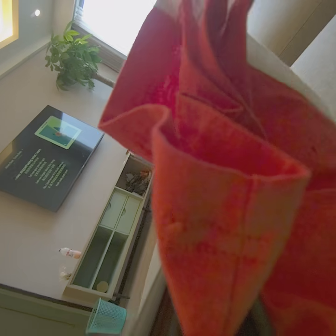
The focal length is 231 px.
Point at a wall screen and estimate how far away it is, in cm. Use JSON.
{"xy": [42, 156], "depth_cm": 231.9}
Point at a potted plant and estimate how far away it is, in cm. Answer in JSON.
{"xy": [73, 58], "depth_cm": 294.3}
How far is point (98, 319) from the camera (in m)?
1.567
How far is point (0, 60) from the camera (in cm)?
256.6
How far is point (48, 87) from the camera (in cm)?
287.1
